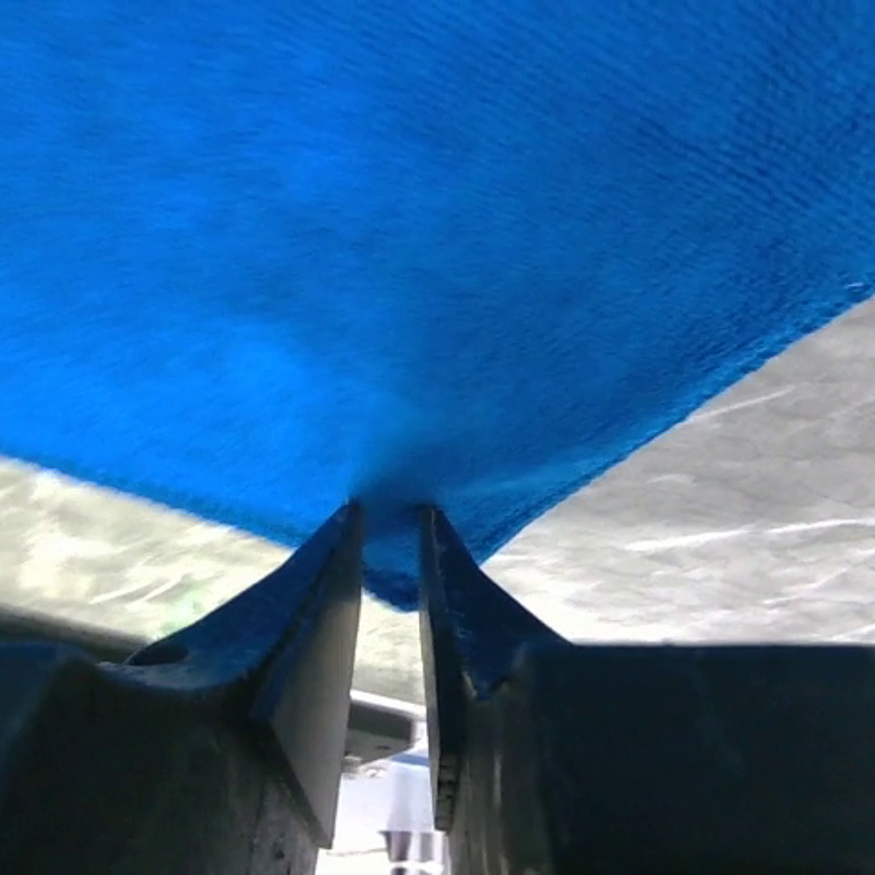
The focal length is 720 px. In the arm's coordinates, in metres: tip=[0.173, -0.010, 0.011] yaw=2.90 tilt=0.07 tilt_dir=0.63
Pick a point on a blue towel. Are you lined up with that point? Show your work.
Blue towel: pixel (243, 263)
Spot straight below the gripper: (388, 522)
Error right in the image ≈ -0.018 m
Error up in the image ≈ 0.066 m
Image right, in the arm's axes = (cos(yaw), sin(yaw)) = (cos(2.90), sin(2.90)) = (-0.971, 0.239)
Image up, in the arm's axes = (-sin(yaw), cos(yaw)) = (-0.239, -0.971)
Move = error right × image right + error up × image up = -0.018 × (-0.971, 0.239) + 0.066 × (-0.239, -0.971) = (0.002, -0.068) m
New position = tip + move = (0.173, -0.010) + (0.002, -0.068) = (0.175, -0.078) m
Distance to move = √(0.002² + (-0.068)²) = 0.068 m
Lined up (within 0.02 m)? 0.068 ≥ 0.02, so no
